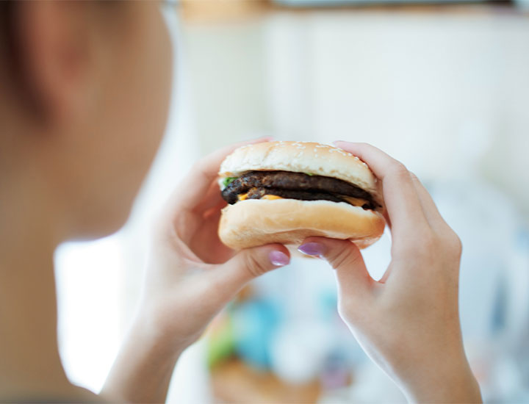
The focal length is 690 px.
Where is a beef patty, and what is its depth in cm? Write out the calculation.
Location: (294, 187)
Opposite edges: (228, 184), (370, 195)
Size in pixels = sqrt((370 - 228)^2 + (195 - 184)^2) = 142 px
Actual size ≈ 9.3 cm
Distance = focal length * actual size / size in pixels = 690 * 9.3 / 142 = 45.2 cm
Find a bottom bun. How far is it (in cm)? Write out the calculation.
Location: (296, 222)
Opposite edges: (220, 222), (384, 222)
Size in pixels = 384 - 220 = 164 px
Actual size ≈ 10.3 cm
Distance = focal length * actual size / size in pixels = 690 * 10.3 / 164 = 43.3 cm
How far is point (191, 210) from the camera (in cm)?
51.1
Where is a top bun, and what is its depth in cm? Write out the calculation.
Location: (301, 162)
Opposite edges: (229, 155), (372, 172)
Size in pixels = sqrt((372 - 229)^2 + (172 - 155)^2) = 144 px
Actual size ≈ 9.2 cm
Distance = focal length * actual size / size in pixels = 690 * 9.2 / 144 = 44.1 cm
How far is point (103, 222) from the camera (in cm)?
37.0
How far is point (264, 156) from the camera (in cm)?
44.8
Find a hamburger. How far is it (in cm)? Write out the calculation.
Location: (297, 195)
Opposite edges: (221, 192), (381, 200)
Size in pixels = sqrt((381 - 221)^2 + (200 - 192)^2) = 160 px
Actual size ≈ 10.3 cm
Distance = focal length * actual size / size in pixels = 690 * 10.3 / 160 = 44.4 cm
